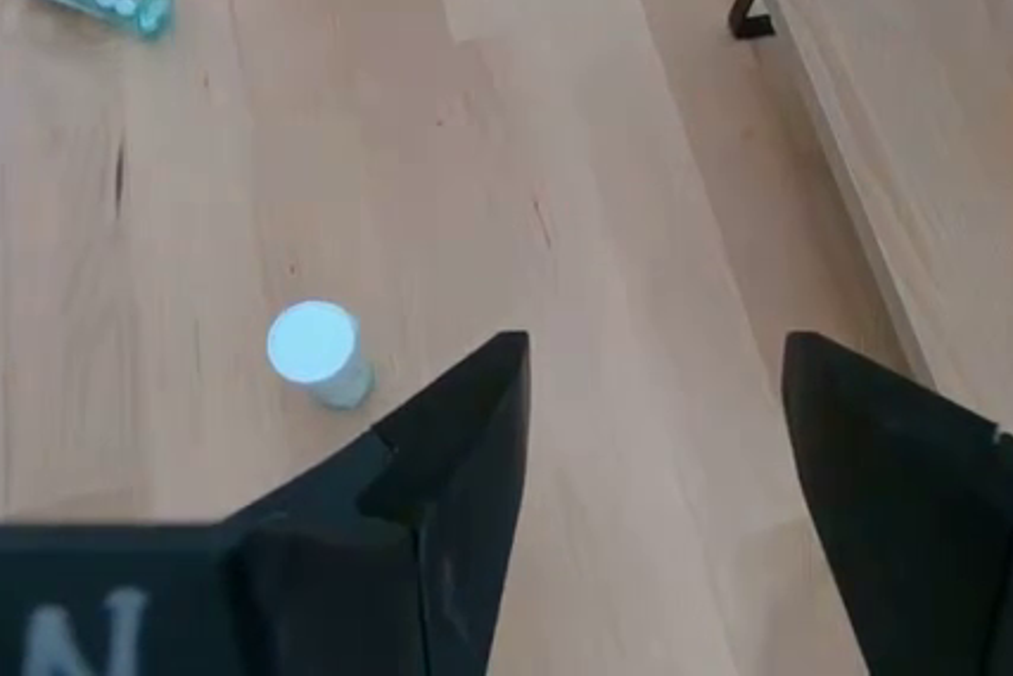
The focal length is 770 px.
Imagine wiping the image blank with a sideways stroke beginning at the left border. Does the round white cap at (311, 335) vanish ahead of the centre point? yes
If this image were projected onto a see-through screen, is the round white cap at (311, 335) on the left or right for viewers on the projector's side? left
